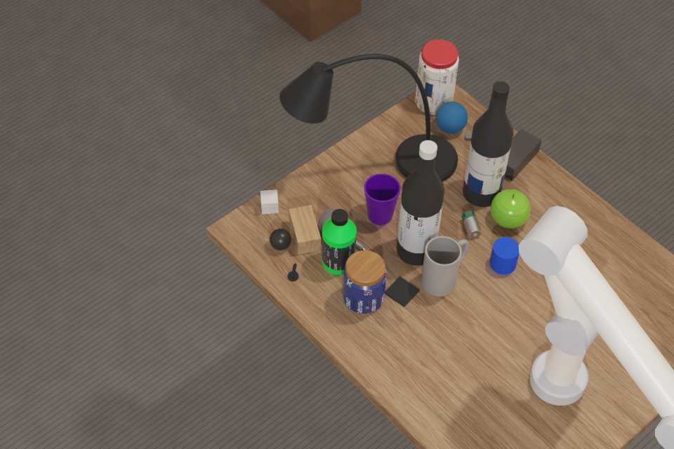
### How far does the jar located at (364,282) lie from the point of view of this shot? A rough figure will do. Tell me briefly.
2.0 m or so.

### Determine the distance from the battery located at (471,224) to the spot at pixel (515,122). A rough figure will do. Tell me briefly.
It comes to 1.5 m.

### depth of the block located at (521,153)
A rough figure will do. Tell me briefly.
Around 2.3 m.

